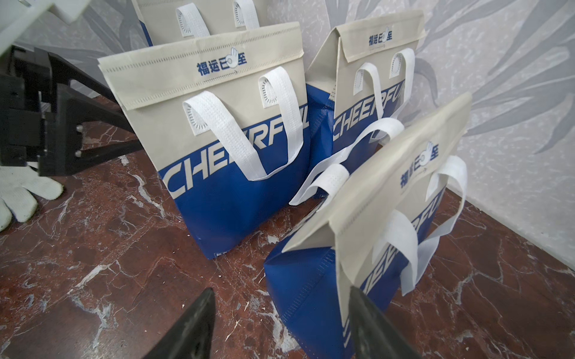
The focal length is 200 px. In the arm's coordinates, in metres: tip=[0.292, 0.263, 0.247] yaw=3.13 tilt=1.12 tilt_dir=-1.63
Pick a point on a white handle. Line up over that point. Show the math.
White handle: at (190, 20)
Going straight down, the gripper lands at: (265, 329)
Gap right in the picture: about -0.132 m
Gap up in the picture: about 0.326 m
Picture right, in the arm's axes = (cos(yaw), sin(yaw)) = (cos(3.13), sin(3.13)) = (-1.000, 0.012)
Picture up, in the arm's axes = (-sin(yaw), cos(yaw)) = (-0.012, -1.000)
Move = gap right * picture right + gap up * picture up = -0.132 * (-1.000, 0.012) + 0.326 * (-0.012, -1.000) = (0.128, -0.328) m
Goal = tip + move = (0.292, 0.263) + (0.128, -0.328) = (0.420, -0.065) m
Distance to move = sqrt(0.128^2 + (-0.328)^2) = 0.352 m
Lined up before moving (within 0.02 m)? 0.352 >= 0.02, so no
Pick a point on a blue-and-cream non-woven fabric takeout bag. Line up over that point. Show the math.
Blue-and-cream non-woven fabric takeout bag: at (360, 71)
Going straight down, the gripper lands at: (265, 329)
Gap right in the picture: about 0.101 m
Gap up in the picture: about 0.243 m
Picture right, in the arm's axes = (cos(yaw), sin(yaw)) = (cos(3.13), sin(3.13)) = (-1.000, 0.012)
Picture up, in the arm's axes = (-sin(yaw), cos(yaw)) = (-0.012, -1.000)
Move = gap right * picture right + gap up * picture up = 0.101 * (-1.000, 0.012) + 0.243 * (-0.012, -1.000) = (-0.104, -0.242) m
Goal = tip + move = (0.292, 0.263) + (-0.104, -0.242) = (0.188, 0.021) m
Distance to move = sqrt((-0.104)^2 + (-0.242)^2) = 0.263 m
Lined up before moving (within 0.02 m)? 0.263 >= 0.02, so no
